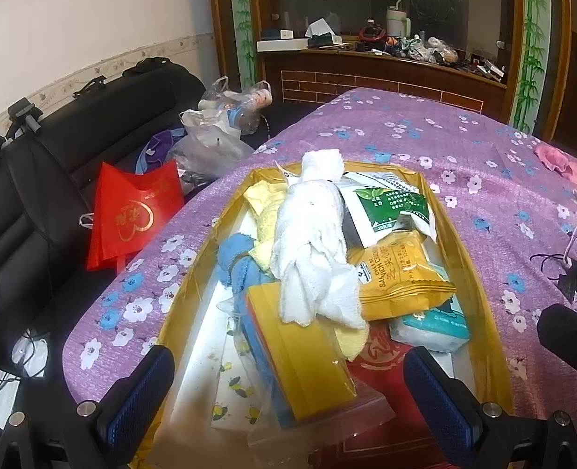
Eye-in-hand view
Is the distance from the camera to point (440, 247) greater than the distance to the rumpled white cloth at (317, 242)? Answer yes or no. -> Yes
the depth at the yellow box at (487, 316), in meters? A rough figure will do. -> 0.14 m
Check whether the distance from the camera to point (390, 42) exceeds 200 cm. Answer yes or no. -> No
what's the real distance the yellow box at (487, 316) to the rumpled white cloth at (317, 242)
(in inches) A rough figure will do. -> 5 in
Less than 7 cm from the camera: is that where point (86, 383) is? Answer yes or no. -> No
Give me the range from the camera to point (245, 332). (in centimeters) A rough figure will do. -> 15 cm
